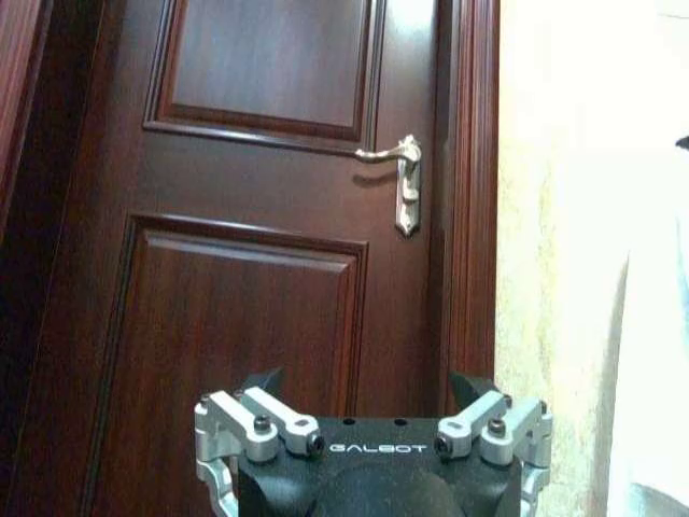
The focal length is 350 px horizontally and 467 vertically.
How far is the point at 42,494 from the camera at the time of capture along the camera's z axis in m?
0.558

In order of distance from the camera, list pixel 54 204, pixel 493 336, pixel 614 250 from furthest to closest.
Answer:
pixel 54 204
pixel 614 250
pixel 493 336

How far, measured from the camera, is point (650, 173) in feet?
1.856

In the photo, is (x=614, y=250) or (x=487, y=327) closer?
(x=487, y=327)

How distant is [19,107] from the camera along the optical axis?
0.537m

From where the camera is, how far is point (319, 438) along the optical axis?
131 mm

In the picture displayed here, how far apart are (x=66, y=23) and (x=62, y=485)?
0.581 m

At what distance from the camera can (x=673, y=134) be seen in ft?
1.891

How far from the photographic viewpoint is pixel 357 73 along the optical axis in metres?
0.681

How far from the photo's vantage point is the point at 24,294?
0.552 metres

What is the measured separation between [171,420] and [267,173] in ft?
1.182

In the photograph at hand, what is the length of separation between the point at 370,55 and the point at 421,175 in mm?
210

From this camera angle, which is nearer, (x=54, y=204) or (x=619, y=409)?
(x=619, y=409)

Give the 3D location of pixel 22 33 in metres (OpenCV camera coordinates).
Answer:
(-0.520, -0.270, 0.552)

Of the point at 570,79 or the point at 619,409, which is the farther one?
the point at 570,79

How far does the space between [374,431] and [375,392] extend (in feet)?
1.568

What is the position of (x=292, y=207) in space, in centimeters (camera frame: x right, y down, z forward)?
(-10.6, -7.5, 63.7)

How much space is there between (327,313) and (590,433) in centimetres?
42.2

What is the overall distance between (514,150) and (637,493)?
1.364ft

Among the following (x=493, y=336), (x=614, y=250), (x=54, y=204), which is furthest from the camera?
(x=54, y=204)

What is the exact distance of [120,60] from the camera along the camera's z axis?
666mm

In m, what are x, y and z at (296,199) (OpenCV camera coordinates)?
(-0.098, -0.085, 0.639)

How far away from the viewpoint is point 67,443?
0.570m
